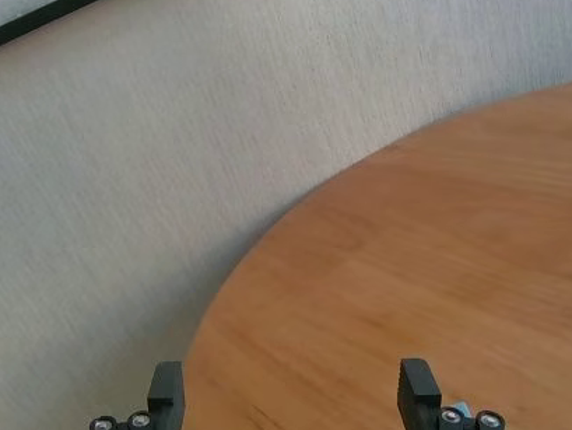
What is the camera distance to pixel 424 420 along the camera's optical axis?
147 millimetres

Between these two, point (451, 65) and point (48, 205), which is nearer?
point (48, 205)

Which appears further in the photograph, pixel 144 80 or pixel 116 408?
pixel 116 408

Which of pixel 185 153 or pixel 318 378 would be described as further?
pixel 185 153

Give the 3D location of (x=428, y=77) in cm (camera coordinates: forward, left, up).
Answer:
(57.3, -14.5, 14.0)

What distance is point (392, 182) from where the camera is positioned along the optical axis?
1.688ft

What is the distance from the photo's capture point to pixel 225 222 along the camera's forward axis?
21.18 inches

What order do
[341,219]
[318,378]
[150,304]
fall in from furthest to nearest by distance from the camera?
[150,304]
[341,219]
[318,378]

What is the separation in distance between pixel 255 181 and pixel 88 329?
0.22 metres

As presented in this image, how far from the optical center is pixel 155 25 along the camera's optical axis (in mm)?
451

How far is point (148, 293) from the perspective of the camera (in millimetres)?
531

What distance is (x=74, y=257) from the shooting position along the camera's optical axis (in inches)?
19.23

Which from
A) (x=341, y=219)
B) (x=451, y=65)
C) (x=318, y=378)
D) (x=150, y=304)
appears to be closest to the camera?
(x=318, y=378)

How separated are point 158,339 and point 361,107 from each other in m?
0.31

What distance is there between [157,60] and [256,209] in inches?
6.72

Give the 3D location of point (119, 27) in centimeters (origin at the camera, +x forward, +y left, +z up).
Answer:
(43.9, 13.4, 15.1)

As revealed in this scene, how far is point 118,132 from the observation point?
467 millimetres

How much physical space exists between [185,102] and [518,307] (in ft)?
1.02

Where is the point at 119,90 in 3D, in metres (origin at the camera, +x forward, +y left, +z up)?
(0.456, 0.140, 0.104)

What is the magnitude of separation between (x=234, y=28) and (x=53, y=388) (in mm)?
384

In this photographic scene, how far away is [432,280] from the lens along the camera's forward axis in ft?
1.26

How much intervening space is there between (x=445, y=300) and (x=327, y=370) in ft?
0.30

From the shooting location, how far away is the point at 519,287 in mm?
353
